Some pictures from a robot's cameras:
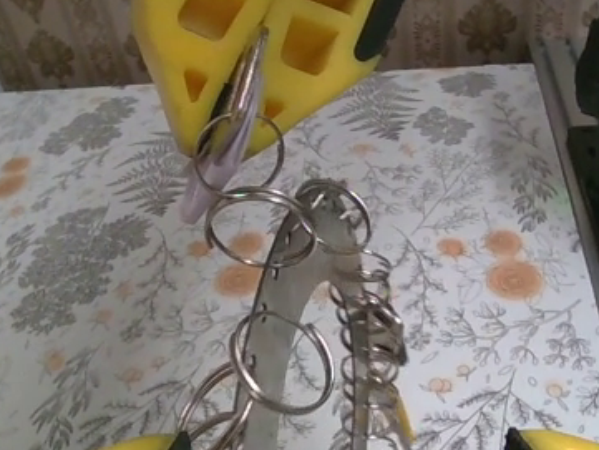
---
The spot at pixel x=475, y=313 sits 431 millimetres from the camera.
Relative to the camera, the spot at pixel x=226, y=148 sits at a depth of 127 millimetres.
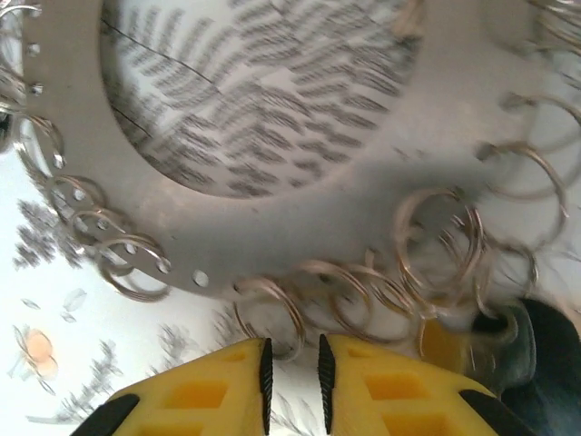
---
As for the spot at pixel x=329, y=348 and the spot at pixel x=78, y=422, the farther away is the spot at pixel x=78, y=422.
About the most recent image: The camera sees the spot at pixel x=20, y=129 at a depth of 116 millimetres.
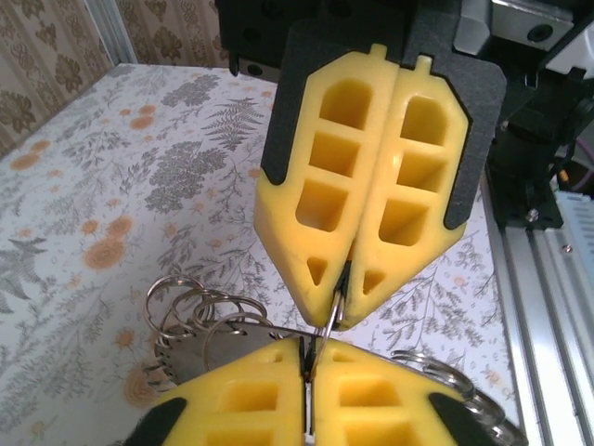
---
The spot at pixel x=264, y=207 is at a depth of 82 millimetres.
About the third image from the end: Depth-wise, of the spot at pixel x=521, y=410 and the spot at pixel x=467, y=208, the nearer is the spot at pixel x=521, y=410.
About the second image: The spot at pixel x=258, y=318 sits 98 millimetres from the camera.
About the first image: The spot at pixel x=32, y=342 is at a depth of 476 millimetres.
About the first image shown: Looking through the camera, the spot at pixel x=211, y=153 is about 128 millimetres away.
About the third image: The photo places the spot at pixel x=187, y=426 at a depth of 56 millimetres.
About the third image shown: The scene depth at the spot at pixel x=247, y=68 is 134 millimetres.
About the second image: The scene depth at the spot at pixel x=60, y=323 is 114 millimetres.
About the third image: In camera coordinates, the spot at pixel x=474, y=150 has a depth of 84 millimetres.
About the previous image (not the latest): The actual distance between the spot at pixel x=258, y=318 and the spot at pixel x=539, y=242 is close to 73 millimetres.
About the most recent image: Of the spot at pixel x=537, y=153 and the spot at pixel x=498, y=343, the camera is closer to the spot at pixel x=498, y=343.
